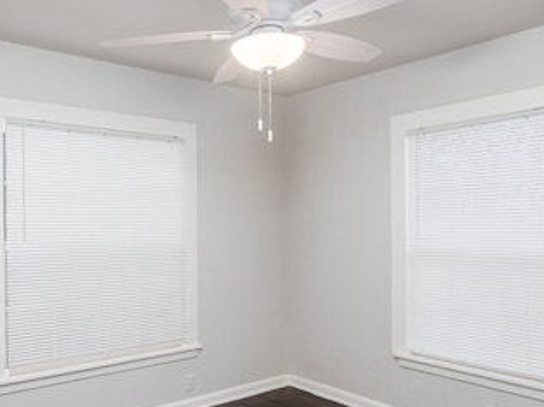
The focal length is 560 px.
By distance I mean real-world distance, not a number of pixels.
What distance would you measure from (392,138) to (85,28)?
2.15 metres

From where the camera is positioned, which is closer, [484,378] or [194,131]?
[484,378]

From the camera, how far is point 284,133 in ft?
16.1

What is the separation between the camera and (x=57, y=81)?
3611 mm

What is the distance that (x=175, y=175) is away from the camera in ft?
13.7

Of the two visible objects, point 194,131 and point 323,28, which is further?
point 194,131

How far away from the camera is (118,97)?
3885 mm

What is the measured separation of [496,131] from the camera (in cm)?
349

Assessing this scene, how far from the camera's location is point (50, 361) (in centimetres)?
352

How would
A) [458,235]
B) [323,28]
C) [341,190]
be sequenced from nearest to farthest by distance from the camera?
[323,28], [458,235], [341,190]

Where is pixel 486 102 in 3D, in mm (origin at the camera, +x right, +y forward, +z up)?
(1307, 3491, 614)

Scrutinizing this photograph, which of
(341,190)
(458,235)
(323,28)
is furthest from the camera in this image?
(341,190)

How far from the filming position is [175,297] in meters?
4.15

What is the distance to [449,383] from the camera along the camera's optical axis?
3654mm

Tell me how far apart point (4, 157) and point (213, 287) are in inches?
70.3

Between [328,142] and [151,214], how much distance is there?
60.0 inches

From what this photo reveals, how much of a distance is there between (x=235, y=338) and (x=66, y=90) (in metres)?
2.27

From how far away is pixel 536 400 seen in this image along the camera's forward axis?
3.21m

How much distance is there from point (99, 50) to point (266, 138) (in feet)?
5.30

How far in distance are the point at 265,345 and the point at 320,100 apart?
2.09 m

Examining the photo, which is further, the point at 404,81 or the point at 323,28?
the point at 404,81

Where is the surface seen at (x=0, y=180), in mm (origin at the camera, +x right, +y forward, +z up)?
(-1632, 3350, 138)

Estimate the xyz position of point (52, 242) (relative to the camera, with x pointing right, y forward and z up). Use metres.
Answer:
(-1.40, 3.55, -0.25)
